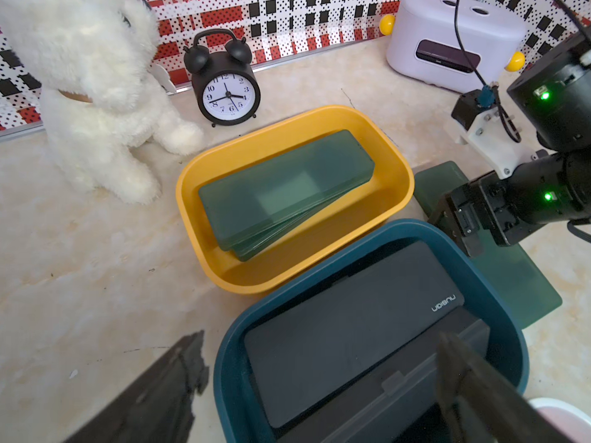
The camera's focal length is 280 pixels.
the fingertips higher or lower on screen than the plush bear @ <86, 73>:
lower
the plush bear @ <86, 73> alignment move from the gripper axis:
7.2 inches left, 2.6 inches up
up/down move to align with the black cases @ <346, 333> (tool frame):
4.7 inches down
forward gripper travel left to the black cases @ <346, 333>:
3.9 inches
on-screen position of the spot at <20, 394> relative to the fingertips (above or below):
below
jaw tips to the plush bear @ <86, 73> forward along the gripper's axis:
6.9 inches
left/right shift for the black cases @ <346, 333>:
1.0 inches right
